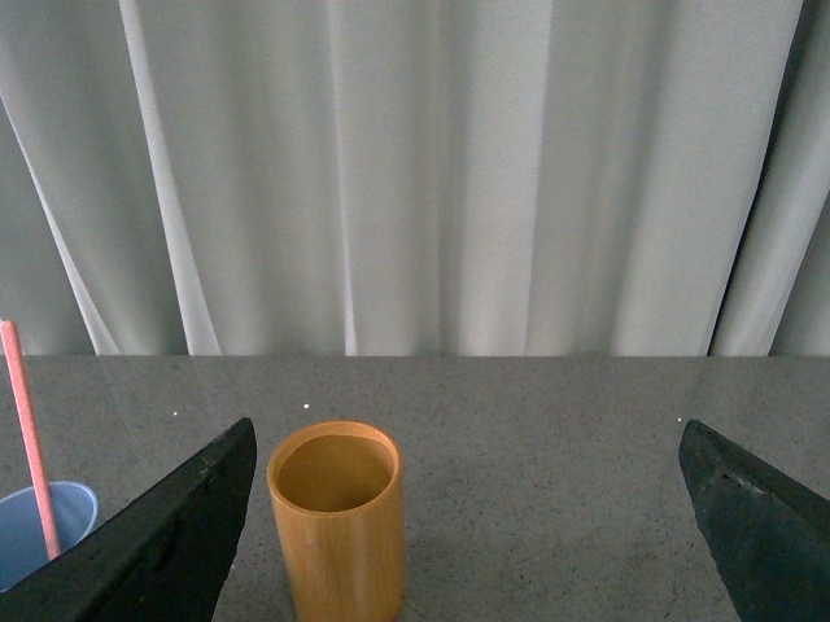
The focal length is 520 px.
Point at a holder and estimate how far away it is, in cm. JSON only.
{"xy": [335, 520], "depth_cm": 27.6}
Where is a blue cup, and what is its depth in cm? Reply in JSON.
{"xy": [35, 526], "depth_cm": 33.0}
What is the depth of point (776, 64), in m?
0.464
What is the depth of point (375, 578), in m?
0.312
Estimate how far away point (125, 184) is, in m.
0.569
